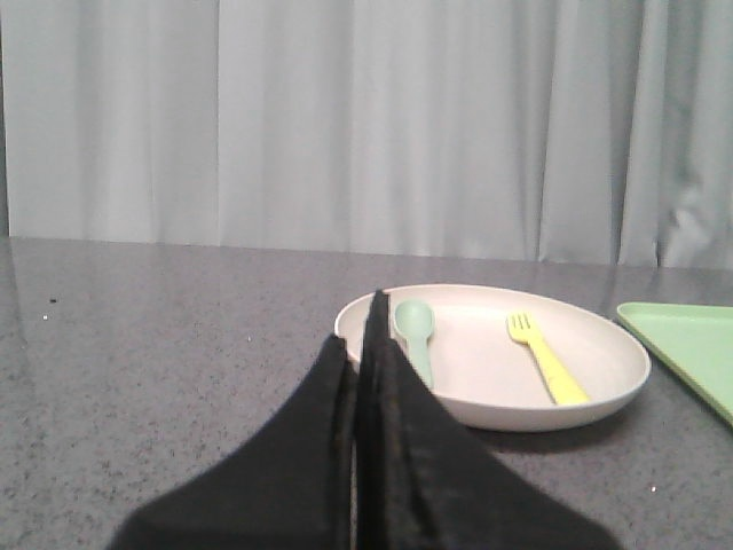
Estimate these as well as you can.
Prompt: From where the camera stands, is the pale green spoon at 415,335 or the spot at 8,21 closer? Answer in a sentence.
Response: For the pale green spoon at 415,335 versus the spot at 8,21, closer to the camera is the pale green spoon at 415,335.

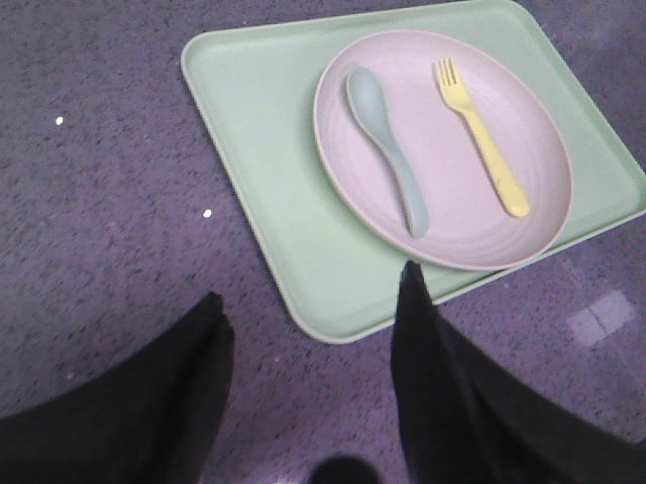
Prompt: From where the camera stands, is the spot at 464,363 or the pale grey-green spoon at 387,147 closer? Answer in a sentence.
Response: For the spot at 464,363 versus the pale grey-green spoon at 387,147, closer to the camera is the spot at 464,363.

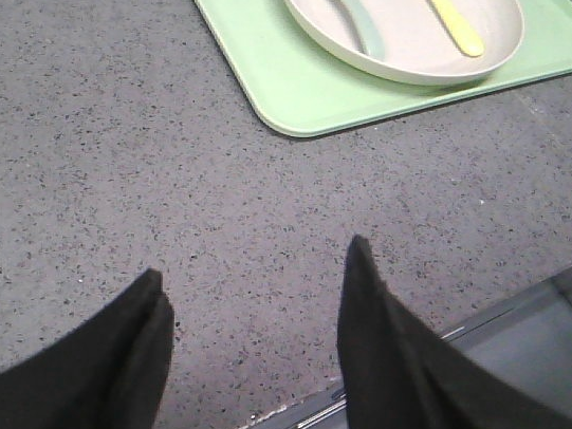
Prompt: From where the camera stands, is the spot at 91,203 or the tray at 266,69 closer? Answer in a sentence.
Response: For the spot at 91,203 versus the tray at 266,69, closer to the camera is the spot at 91,203.

